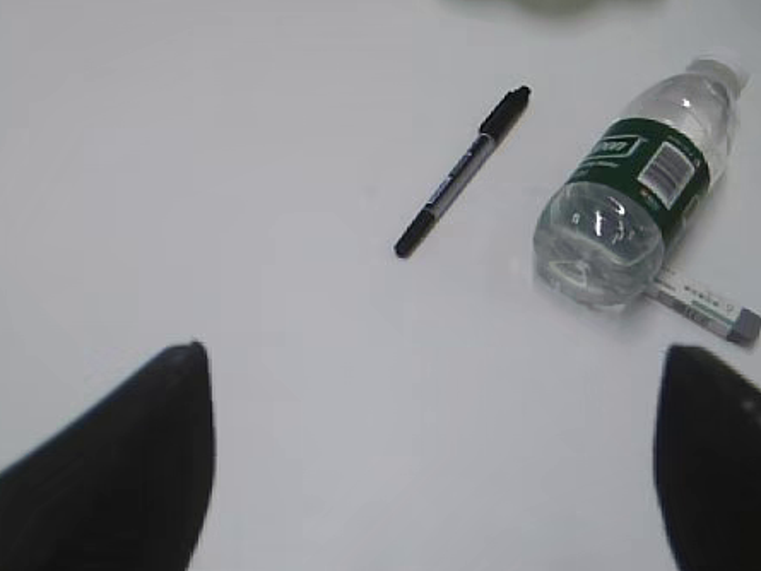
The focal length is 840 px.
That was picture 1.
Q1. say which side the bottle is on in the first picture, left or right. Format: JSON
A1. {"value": "right"}

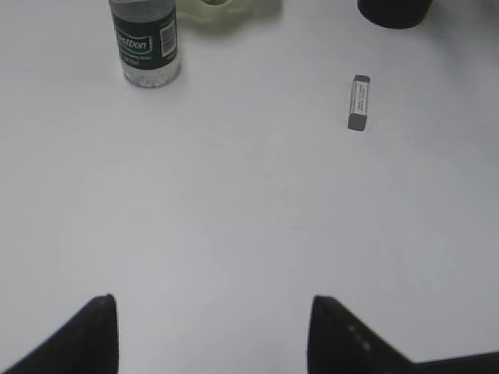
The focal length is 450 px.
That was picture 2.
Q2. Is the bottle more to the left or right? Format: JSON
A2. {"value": "left"}

